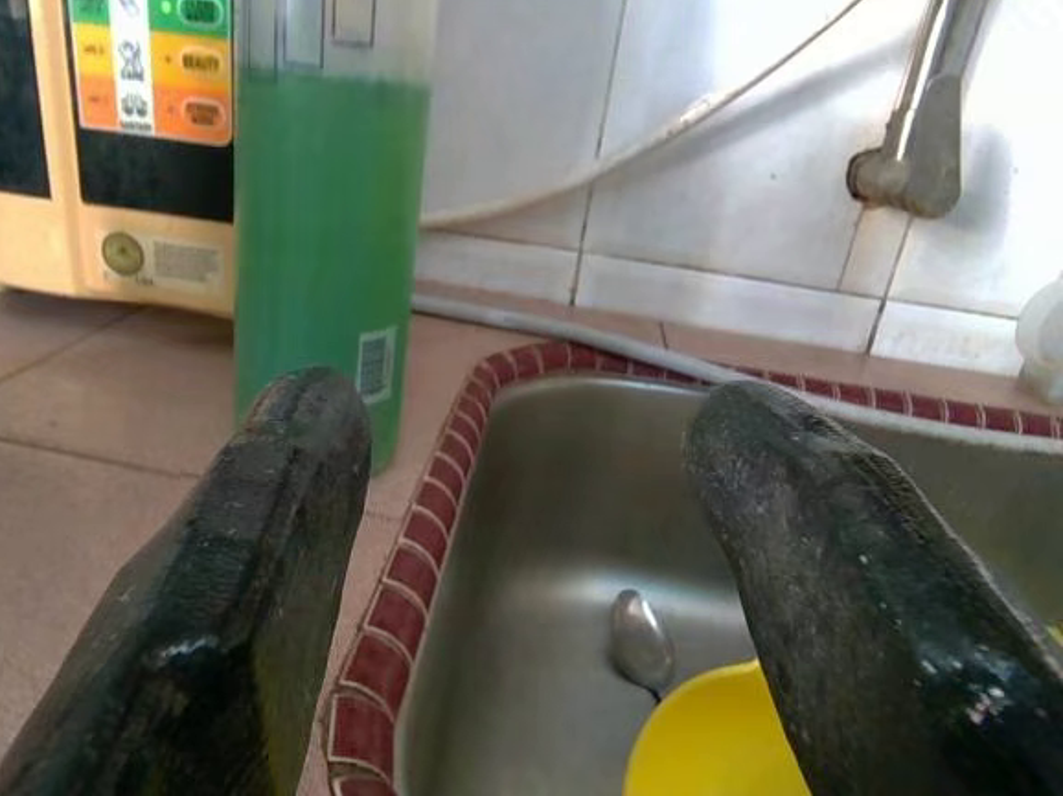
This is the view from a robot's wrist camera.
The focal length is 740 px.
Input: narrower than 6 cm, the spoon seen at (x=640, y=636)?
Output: yes
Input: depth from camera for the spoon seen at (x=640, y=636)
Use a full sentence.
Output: Relative to the camera, the spoon seen at (x=640, y=636) sits at a depth of 407 mm.
